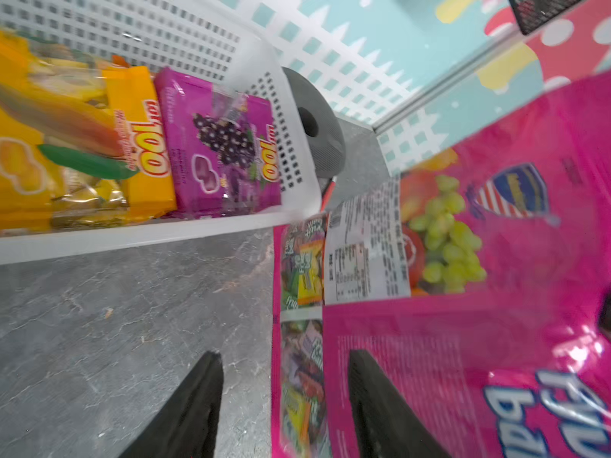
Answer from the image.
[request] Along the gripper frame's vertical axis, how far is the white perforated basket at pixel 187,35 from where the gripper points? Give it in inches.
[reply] The gripper's vertical error to the white perforated basket at pixel 187,35, expressed in its own frame, is 5.4 inches up.
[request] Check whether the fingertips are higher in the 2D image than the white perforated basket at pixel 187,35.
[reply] No.
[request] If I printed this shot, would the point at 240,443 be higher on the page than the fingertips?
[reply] No.
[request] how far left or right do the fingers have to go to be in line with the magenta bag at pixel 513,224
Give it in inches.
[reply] Roughly 4.6 inches right for the magenta bag at pixel 513,224.
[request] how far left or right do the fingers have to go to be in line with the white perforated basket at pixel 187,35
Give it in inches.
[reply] Roughly 4.6 inches left for the white perforated basket at pixel 187,35.
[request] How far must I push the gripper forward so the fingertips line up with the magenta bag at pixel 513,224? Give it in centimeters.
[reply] 5.3 centimeters along the approach axis.
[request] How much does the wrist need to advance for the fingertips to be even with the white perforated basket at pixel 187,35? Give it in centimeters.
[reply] 32.1 centimeters or so.
